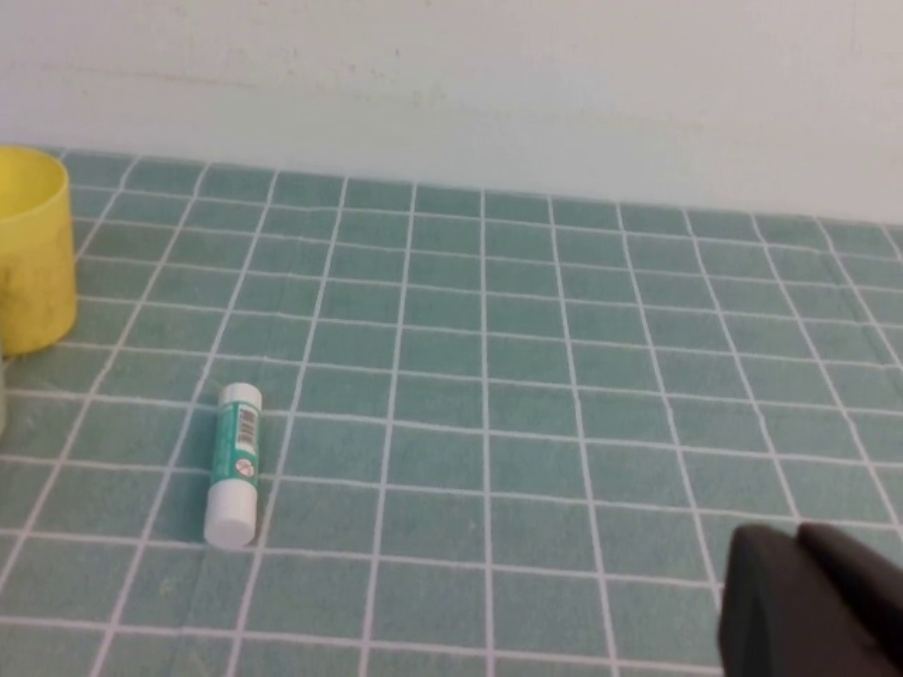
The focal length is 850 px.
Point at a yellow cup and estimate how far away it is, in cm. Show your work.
Pixel: (31, 247)
Opposite edges: (38, 151), (38, 350)
Size in the image = 350 - 151 = 199 px
Real size ≈ 10.1 cm
Distance from the camera = focal length · real size / size in the image = 850 · 10.1 / 199 = 43.1 cm
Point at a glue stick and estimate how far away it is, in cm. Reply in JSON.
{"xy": [234, 461], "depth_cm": 37.2}
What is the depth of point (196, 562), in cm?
35.4
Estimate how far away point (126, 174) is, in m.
0.573
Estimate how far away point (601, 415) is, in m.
0.450
